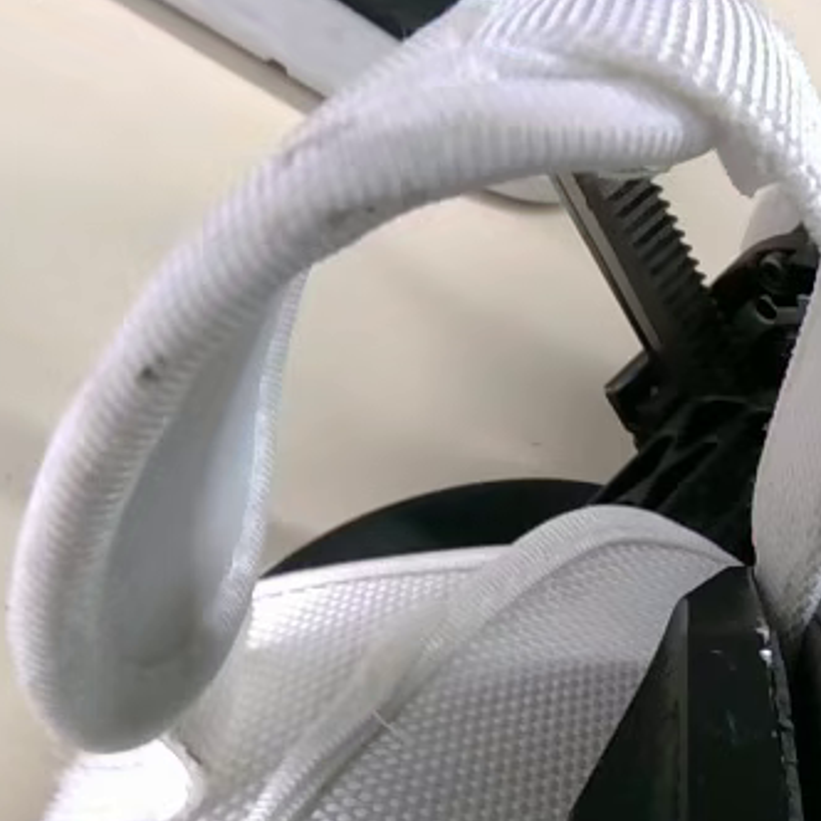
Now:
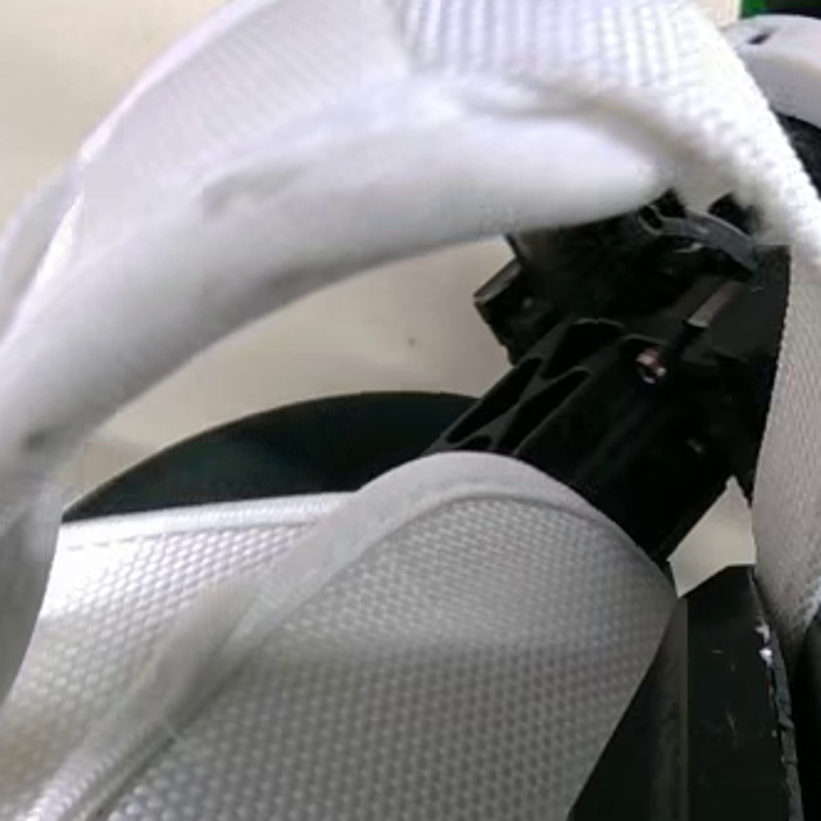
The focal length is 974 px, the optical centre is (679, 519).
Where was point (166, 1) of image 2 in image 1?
hidden
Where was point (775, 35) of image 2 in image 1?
out of view
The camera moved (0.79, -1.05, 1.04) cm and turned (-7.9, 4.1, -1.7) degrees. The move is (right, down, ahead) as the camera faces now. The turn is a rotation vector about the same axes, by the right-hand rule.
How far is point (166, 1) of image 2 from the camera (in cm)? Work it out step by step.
Match in image 1: hidden, so can't triangulate
Depth ≈ 21.2 cm
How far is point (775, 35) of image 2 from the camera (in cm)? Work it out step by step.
Match in image 1: out of view, so can't triangulate
Depth ≈ 12.8 cm
